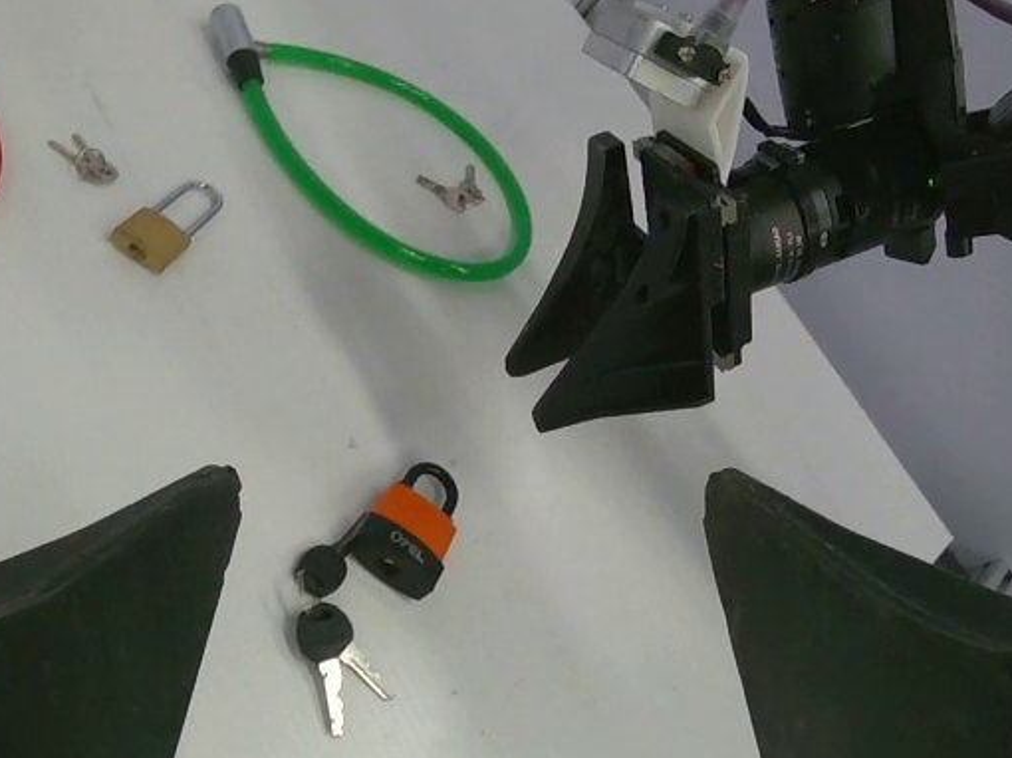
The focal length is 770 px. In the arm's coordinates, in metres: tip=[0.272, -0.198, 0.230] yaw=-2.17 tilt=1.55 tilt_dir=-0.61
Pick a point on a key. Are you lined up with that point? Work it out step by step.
Key: at (326, 633)
Where the gripper would land if lowered straight down: (177, 733)
Error right in the image ≈ 0.050 m
Error up in the image ≈ 0.045 m
Image right, in the arm's axes = (cos(yaw), sin(yaw)) = (cos(-2.17), sin(-2.17)) = (-0.564, -0.826)
Image up, in the arm's axes = (-sin(yaw), cos(yaw)) = (0.826, -0.564)
Move = error right × image right + error up × image up = 0.050 × (-0.564, -0.826) + 0.045 × (0.826, -0.564) = (0.009, -0.067) m
Target = tip + move = (0.272, -0.198) + (0.009, -0.067) = (0.281, -0.265) m
Distance to move = √(0.009² + (-0.067)²) = 0.068 m
Lined up (within 0.02 m)? 0.068 ≥ 0.02, so no
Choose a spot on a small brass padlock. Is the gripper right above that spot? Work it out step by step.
Small brass padlock: at (149, 239)
Where the gripper would land if lowered straight down: (177, 733)
Error right in the image ≈ -0.072 m
Error up in the image ≈ 0.224 m
Image right, in the arm's axes = (cos(yaw), sin(yaw)) = (cos(-2.17), sin(-2.17)) = (-0.564, -0.826)
Image up, in the arm's axes = (-sin(yaw), cos(yaw)) = (0.826, -0.564)
Move = error right × image right + error up × image up = -0.072 × (-0.564, -0.826) + 0.224 × (0.826, -0.564) = (0.226, -0.067) m
Target = tip + move = (0.272, -0.198) + (0.226, -0.067) = (0.498, -0.265) m
Distance to move = √(0.226² + (-0.067)²) = 0.236 m
Lined up (within 0.02 m)? 0.236 ≥ 0.02, so no
